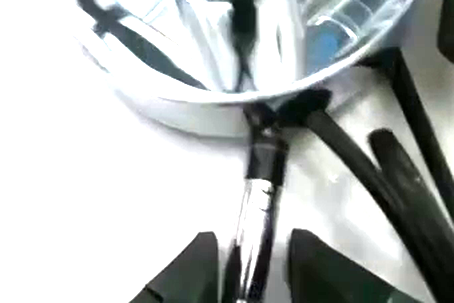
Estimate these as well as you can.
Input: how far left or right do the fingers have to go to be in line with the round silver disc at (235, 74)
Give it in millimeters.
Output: Left by 7 millimetres
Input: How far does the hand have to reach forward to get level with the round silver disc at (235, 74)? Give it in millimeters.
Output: Around 6 millimetres
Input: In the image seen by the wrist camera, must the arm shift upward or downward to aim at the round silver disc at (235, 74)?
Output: Up
